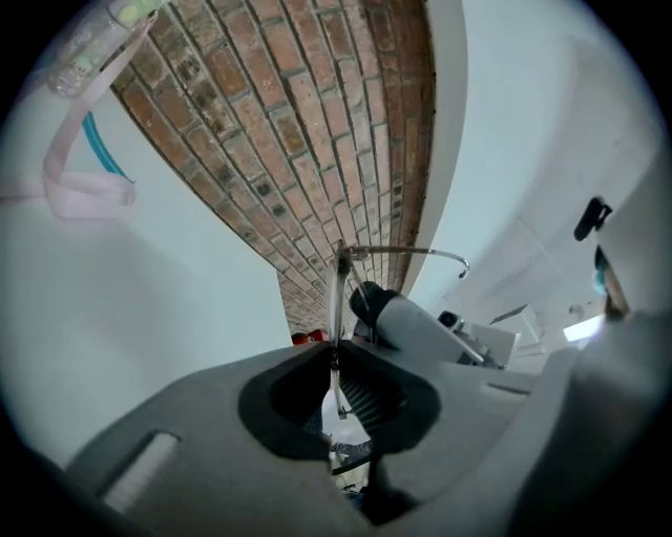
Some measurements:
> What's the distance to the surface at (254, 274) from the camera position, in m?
0.448 metres.
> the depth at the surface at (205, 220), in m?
0.310 metres.
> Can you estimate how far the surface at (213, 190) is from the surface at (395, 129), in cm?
52.1 centimetres.
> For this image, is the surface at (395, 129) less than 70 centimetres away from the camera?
Yes.
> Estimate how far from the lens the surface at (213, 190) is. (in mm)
311 millimetres.
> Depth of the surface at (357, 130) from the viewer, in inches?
13.3 inches.
